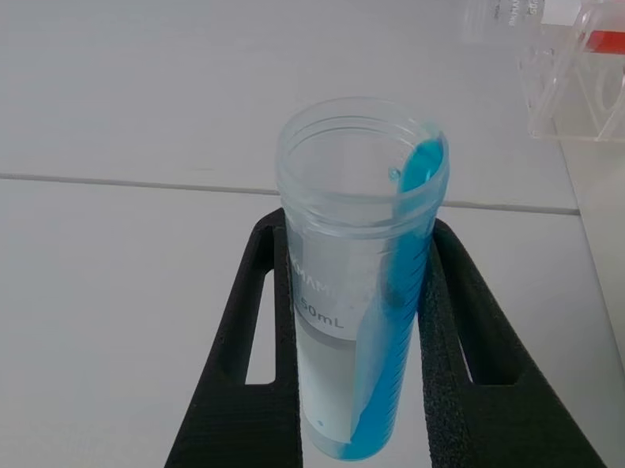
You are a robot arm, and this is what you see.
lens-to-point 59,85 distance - 47 centimeters
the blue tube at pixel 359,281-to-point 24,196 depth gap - 29 centimeters
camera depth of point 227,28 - 53 centimeters
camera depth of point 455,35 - 53 centimeters
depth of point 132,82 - 47 centimeters
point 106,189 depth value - 40 centimeters
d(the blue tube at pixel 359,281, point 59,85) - 46 centimeters
